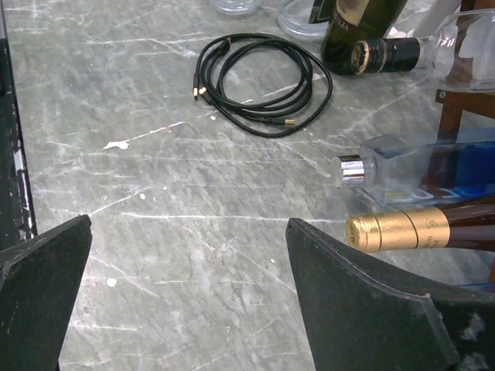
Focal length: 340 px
Q: If this photo were rotated 180 degrees, would the wine bottle at pixel <363, 17> end up right of centre? Answer in JSON.
A: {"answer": "no"}
Q: If the image centre were the origin and the x-axis pointed left, would the wine bottle at pixel <363, 17>'s x value be positive or negative? Answer in JSON.
A: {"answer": "negative"}
